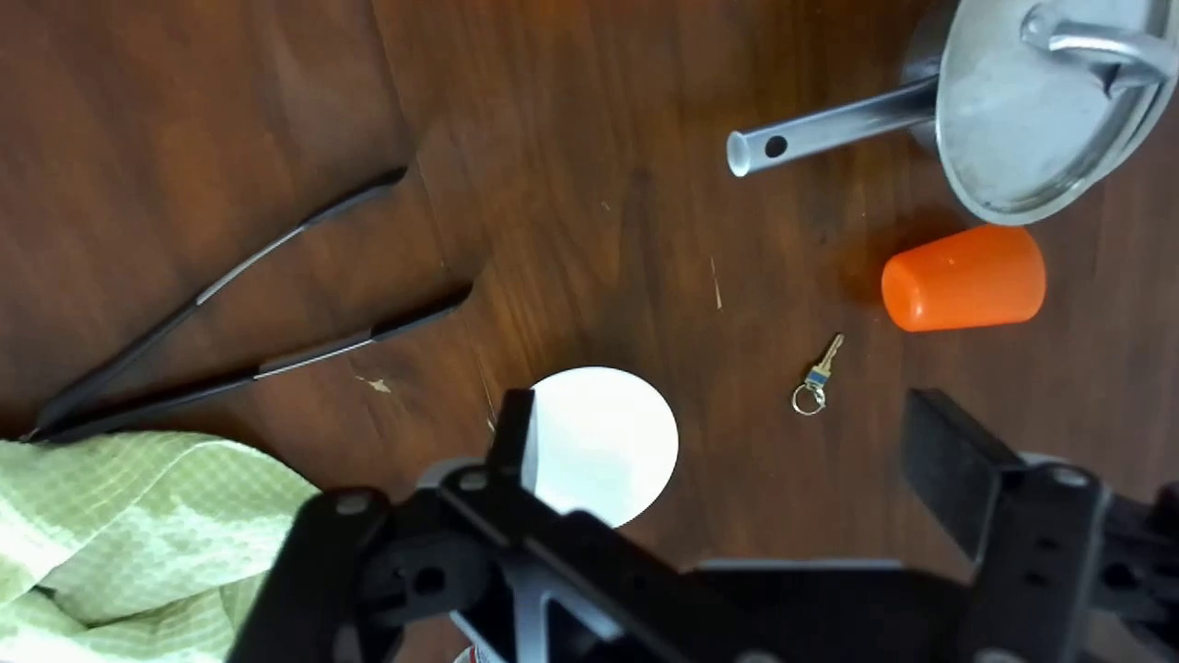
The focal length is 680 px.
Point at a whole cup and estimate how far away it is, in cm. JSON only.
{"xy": [965, 278], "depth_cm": 46.6}
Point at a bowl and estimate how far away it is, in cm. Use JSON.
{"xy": [609, 442], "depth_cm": 50.9}
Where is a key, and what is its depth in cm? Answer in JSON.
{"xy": [817, 376], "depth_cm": 53.5}
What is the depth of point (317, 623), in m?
0.083
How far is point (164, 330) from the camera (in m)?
0.416
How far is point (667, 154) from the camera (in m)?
0.450
